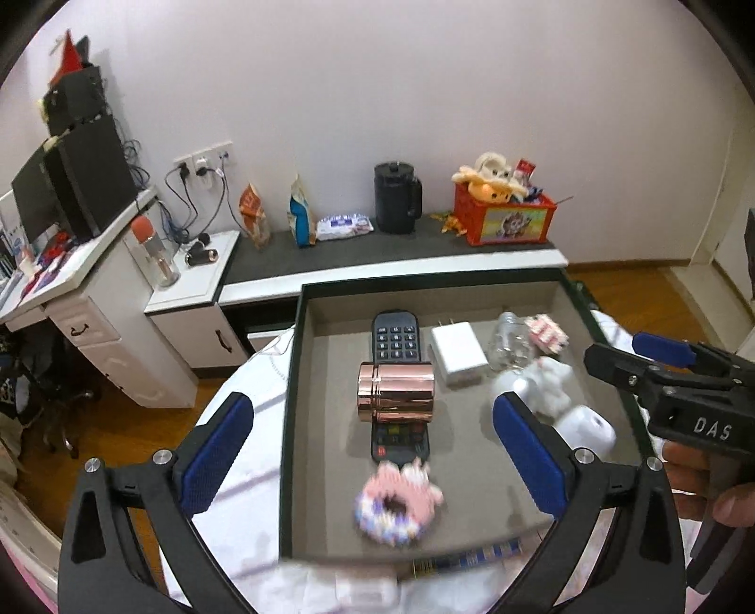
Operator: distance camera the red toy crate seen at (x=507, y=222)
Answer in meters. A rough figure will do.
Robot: 0.86 m from the camera.
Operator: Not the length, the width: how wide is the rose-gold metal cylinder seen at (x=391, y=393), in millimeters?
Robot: 52 mm wide.
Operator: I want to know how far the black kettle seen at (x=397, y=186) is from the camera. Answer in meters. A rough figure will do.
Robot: 0.84 m.
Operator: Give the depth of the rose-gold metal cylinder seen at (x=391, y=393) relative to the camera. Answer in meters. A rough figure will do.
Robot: The camera is 0.19 m from the rose-gold metal cylinder seen at (x=391, y=393).
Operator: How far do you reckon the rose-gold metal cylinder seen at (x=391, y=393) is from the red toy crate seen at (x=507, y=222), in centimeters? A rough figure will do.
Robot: Roughly 88 cm in a straight line.
